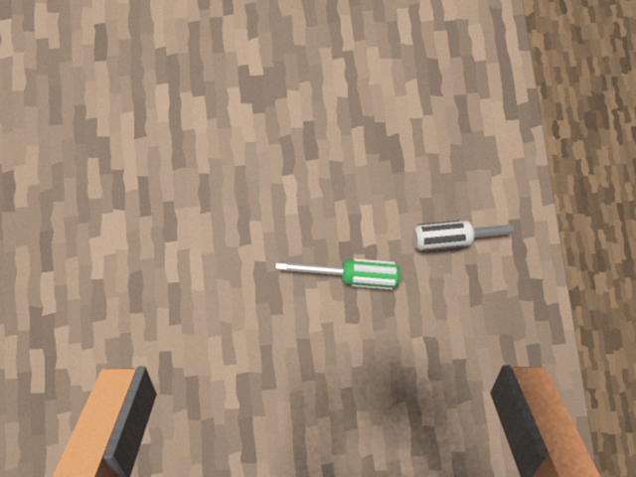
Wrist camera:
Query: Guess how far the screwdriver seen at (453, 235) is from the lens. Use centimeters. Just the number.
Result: 40.6
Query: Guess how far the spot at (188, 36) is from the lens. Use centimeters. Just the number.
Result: 45.5
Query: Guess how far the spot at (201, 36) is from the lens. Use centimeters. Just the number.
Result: 45.5
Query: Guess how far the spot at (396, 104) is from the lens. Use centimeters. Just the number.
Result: 44.7
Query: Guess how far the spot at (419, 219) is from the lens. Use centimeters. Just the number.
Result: 43.3
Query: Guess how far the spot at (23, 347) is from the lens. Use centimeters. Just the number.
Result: 41.9
